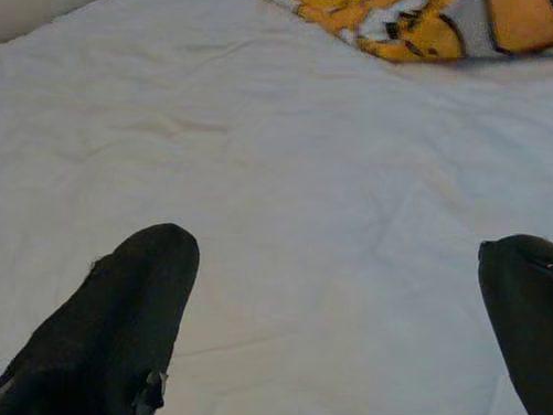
Q: i need the depth for the spot at pixel 155,322
Use meters. Leave out the unit.
A: 0.078
Q: What's the range from the camera to the spot at pixel 417,358 in meters? Leave out the unit.
A: 0.271
Q: please estimate depth for the spot at pixel 126,319
Use meters. Leave out the unit.
A: 0.068
Q: What is the distance between the camera and the spot at pixel 495,392 in meters? Leave out the unit.
A: 0.248
Q: The spot at pixel 0,187 or the spot at pixel 72,96: which one is nearer the camera?
A: spot at pixel 0,187
Q: Is the spot at pixel 12,162 less than 0.43 m from the camera? Answer yes or no.
A: no
